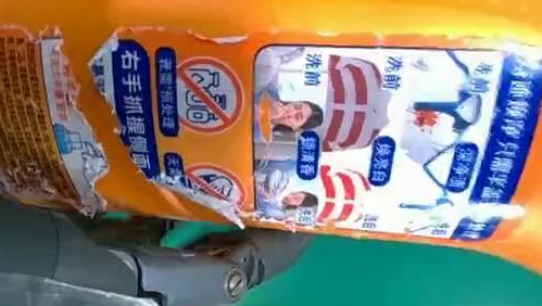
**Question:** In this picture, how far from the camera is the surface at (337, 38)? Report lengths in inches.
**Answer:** 3.3

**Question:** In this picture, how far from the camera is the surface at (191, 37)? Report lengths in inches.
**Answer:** 3.3

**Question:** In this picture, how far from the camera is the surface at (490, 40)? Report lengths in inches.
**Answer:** 3.2

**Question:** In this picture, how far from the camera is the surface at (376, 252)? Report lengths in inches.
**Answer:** 7.7

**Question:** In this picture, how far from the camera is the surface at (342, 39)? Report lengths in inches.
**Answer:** 3.3

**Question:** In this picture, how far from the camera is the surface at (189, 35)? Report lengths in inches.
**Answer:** 3.3

